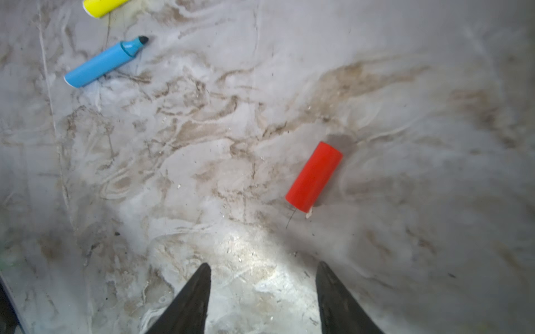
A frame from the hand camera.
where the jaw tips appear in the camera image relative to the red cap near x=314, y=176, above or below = Below
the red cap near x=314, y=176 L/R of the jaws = Right
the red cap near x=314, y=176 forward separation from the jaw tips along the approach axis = 3.3 centimetres
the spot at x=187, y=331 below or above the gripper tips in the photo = Below
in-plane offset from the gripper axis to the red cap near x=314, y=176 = Right by 3.1 centimetres / up by 3.3 centimetres
